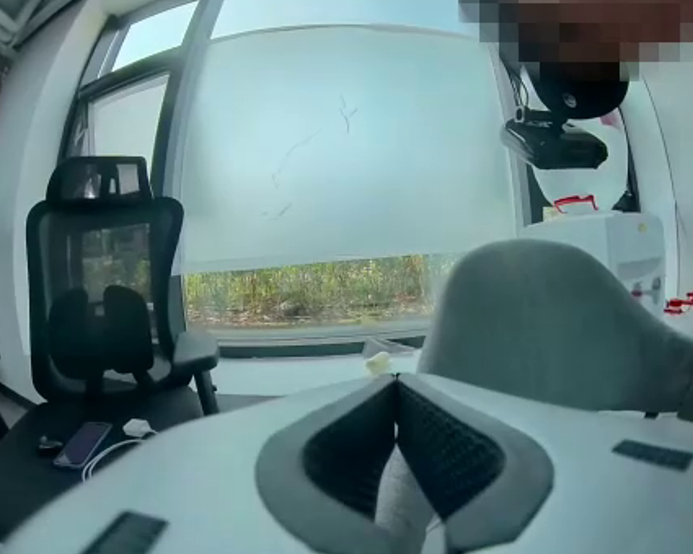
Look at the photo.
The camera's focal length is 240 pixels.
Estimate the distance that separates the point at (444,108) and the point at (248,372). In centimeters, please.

Approximately 140.6 cm.

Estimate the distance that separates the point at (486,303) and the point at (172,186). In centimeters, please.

Approximately 127.0 cm.

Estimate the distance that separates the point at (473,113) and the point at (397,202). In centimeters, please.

Approximately 60.9 cm.

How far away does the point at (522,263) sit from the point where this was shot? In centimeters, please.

It's roughly 26.5 cm from the lens.

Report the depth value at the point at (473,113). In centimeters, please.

Maybe 91.4 cm.

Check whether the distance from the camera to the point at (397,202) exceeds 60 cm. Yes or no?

yes

